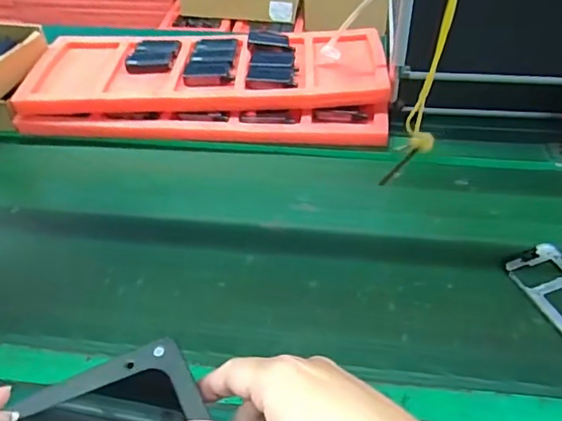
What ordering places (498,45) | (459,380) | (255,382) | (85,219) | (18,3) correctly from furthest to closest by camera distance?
(18,3)
(498,45)
(85,219)
(459,380)
(255,382)

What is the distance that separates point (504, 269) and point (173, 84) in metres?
0.54

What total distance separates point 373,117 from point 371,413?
585 mm

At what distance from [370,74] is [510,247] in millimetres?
339

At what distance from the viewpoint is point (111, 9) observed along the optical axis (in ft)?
6.81

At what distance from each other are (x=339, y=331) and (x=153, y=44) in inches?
24.00

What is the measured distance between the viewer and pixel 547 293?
56.2 cm

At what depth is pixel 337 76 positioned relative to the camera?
796mm

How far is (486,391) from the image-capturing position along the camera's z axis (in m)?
0.49

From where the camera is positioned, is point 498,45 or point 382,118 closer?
point 382,118

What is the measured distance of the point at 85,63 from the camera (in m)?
0.86

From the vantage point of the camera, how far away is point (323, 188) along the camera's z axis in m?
0.71

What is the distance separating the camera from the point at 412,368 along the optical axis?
507mm

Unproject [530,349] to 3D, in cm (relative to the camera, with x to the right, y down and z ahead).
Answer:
(25.2, 14.0, 51.9)

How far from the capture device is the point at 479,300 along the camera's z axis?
0.56 m

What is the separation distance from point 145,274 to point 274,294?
15.6 centimetres

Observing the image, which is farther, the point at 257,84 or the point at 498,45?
the point at 498,45

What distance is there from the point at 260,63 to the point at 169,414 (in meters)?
0.65

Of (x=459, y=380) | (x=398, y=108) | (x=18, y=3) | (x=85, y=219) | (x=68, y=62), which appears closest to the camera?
(x=459, y=380)

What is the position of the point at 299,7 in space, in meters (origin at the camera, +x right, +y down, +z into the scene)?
(0.060, -0.660, 1.700)

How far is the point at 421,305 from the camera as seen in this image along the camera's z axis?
1.834 ft

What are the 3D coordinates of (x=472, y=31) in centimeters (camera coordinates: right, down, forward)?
(37.0, -34.8, 100.3)

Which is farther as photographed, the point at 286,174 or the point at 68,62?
the point at 68,62
